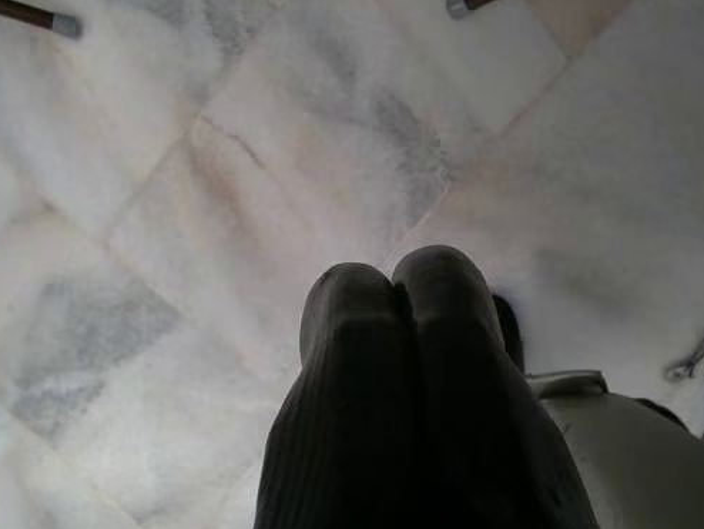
| camera proximity the point at (46, 217) vs the point at (670, 76) | the point at (670, 76) |
| depth at the point at (565, 334) | 0.639 m |
| the point at (580, 305) distance from viewpoint | 0.634 m |
| the point at (257, 24) z-depth | 0.665 m |
| estimated depth of the point at (215, 9) | 0.670 m |
| line length the point at (670, 76) to the point at (46, 217) | 0.731 m |
| camera range to the point at (127, 52) | 0.688 m |
